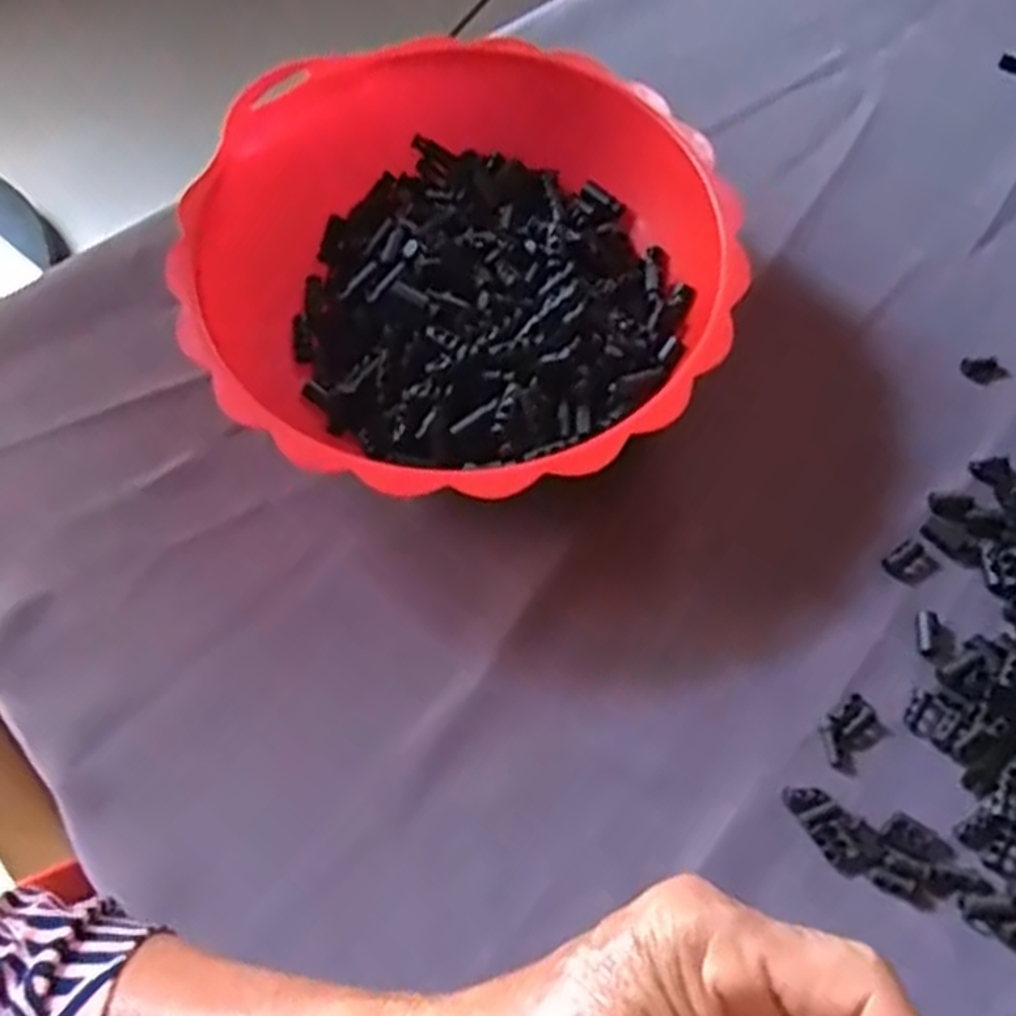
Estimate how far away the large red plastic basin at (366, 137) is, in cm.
45.8
